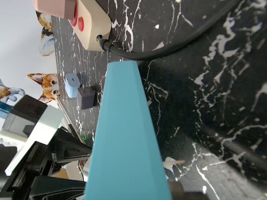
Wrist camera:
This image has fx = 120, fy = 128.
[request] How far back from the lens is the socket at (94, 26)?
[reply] 6.0 in from the camera.
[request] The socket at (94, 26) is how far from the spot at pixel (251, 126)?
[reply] Somewhere around 6.8 in.
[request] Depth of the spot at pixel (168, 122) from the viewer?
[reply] It's 4.8 in away.
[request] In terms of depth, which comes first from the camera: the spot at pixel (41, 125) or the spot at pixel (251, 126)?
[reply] the spot at pixel (251, 126)
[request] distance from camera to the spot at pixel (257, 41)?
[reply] The camera is 2.8 in from the spot at pixel (257, 41).
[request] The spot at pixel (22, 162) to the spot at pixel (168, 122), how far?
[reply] The distance is about 7.4 in.
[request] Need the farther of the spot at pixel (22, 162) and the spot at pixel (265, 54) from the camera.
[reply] The spot at pixel (22, 162), it's more distant.
